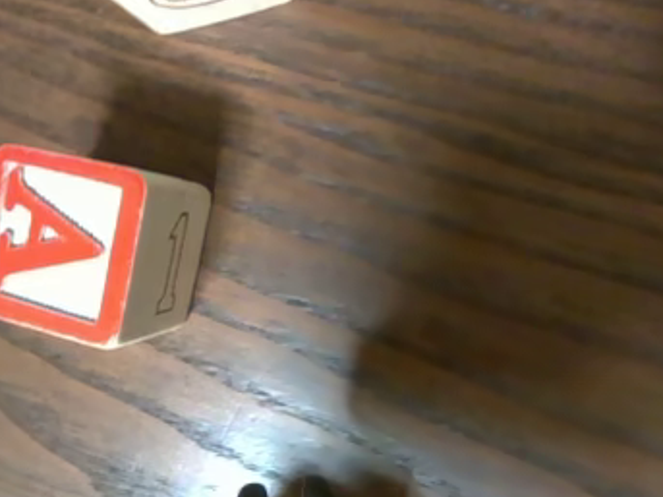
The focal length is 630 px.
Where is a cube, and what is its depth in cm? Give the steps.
Location: (60, 242)
Opposite edges: (72, 341), (106, 162)
Size in the image = sqrt((106 - 72)**2 + (341 - 162)**2) = 182 px
Physical size ~ 3.0 cm
Depth = focal length * physical size / size in the image = 630 * 3.0 / 182 = 10.4 cm
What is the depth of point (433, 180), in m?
0.116
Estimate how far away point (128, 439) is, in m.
0.137
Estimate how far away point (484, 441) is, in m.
0.117
